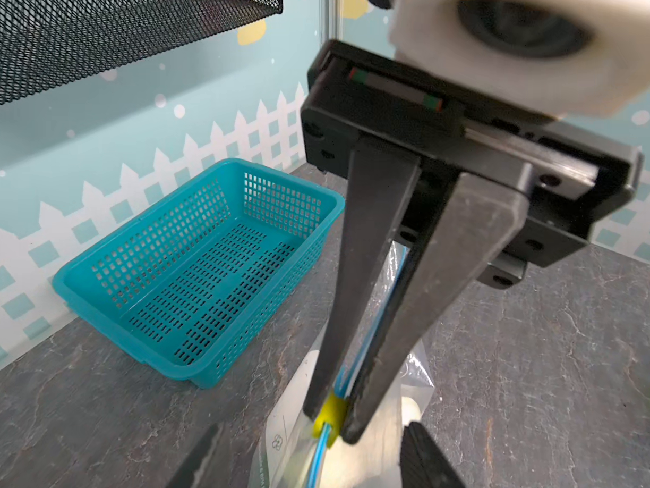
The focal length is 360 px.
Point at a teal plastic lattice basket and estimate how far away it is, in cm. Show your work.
Position in the image: (150, 220)
Opposite edges: (150, 208), (276, 309)
Size in the image = sqrt((276 - 150)^2 + (309 - 208)^2) = 161 px
Actual size: about 24.9 cm
Distance from the camera = focal length * actual size / size in the image = 360 * 24.9 / 161 = 55.7 cm
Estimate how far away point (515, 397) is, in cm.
44.0
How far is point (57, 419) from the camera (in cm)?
43.7
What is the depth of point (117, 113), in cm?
52.9
